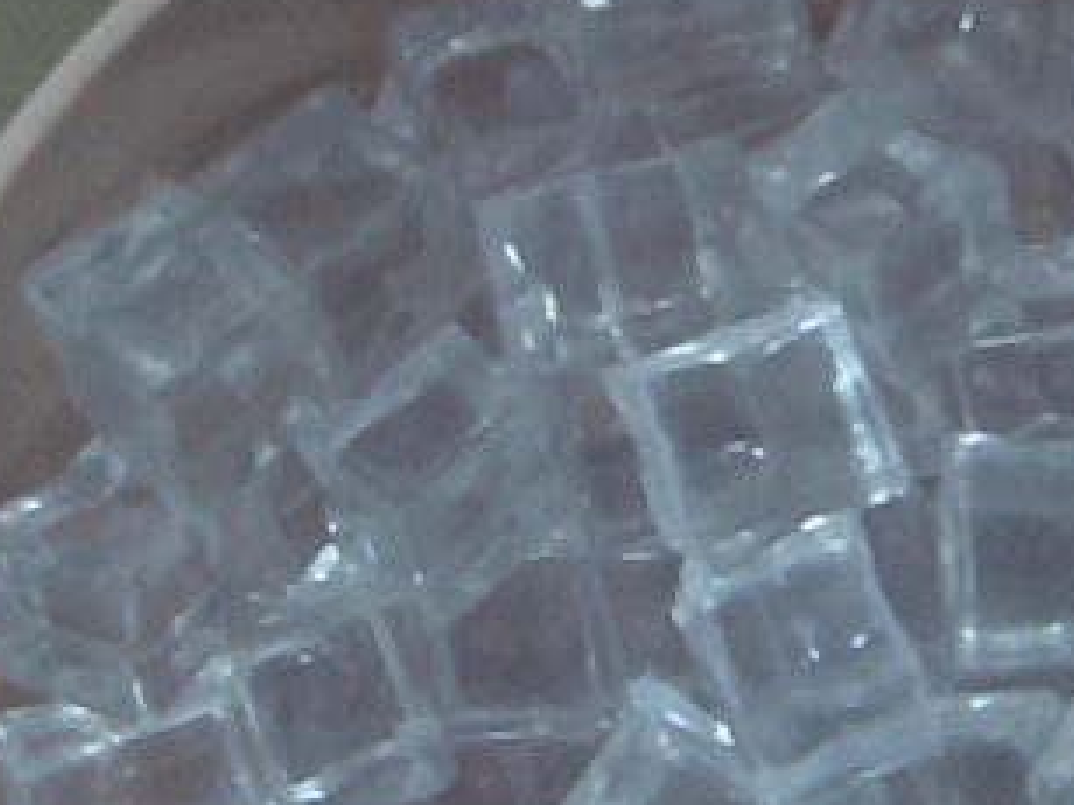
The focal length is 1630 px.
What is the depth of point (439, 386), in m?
0.17
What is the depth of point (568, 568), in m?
0.17
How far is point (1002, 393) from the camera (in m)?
0.17
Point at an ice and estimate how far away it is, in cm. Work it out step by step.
Location: (757, 418)
Edges: (645, 475), (870, 387)
Size in the image = sqrt((870 - 645)^2 + (475 - 387)^2) = 242 px
Actual size: about 2.5 cm
Depth = focal length * actual size / size in the image = 1630 * 2.5 / 242 = 16.8 cm
